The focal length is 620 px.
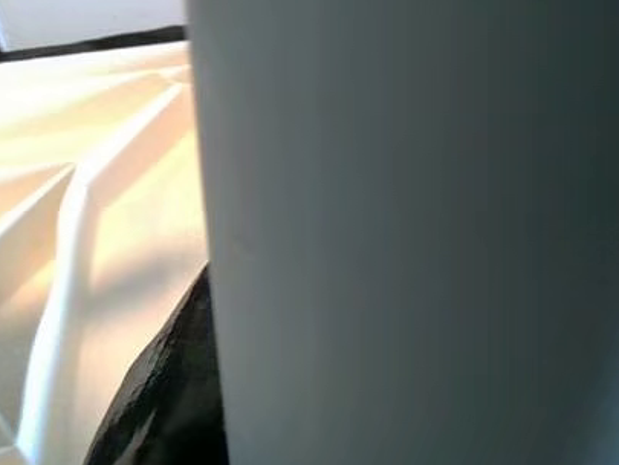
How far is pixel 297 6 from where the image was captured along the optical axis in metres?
0.044

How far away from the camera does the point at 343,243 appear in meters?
0.048

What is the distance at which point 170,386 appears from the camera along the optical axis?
0.067 metres

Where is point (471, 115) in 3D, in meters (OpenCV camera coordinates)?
(0.011, -0.008, 0.041)

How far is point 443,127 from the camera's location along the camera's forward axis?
0.138 feet

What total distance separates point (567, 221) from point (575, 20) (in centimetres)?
1.4

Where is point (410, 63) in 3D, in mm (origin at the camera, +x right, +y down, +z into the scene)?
(7, -12, 41)

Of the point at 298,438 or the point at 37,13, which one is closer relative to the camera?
the point at 298,438

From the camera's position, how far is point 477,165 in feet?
0.142

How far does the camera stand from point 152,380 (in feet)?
0.215

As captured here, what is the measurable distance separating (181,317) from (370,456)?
0.025 meters

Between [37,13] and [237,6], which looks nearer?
[237,6]

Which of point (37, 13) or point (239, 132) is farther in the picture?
point (37, 13)

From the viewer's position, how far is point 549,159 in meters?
0.042

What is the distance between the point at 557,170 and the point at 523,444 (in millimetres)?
23

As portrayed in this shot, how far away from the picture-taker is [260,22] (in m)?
0.047

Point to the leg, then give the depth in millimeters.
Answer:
(505, 172), 43 millimeters
